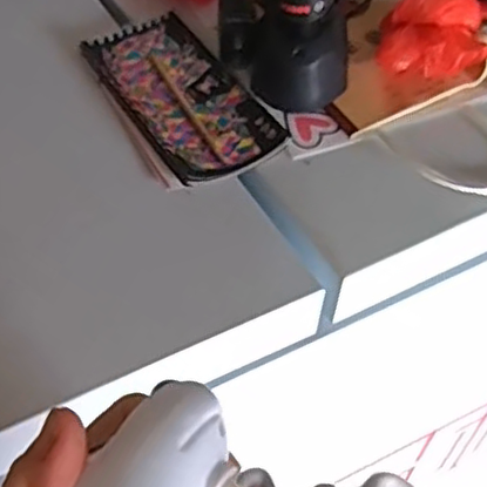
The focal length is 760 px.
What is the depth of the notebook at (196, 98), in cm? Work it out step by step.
Edge pixels: (143, 22), (238, 173)
True size ~ 13.4 cm
Size in the image = sqrt((238 - 143)**2 + (173 - 22)**2) = 178 px
Depth = focal length * true size / size in the image = 760 * 13.4 / 178 = 57.2 cm
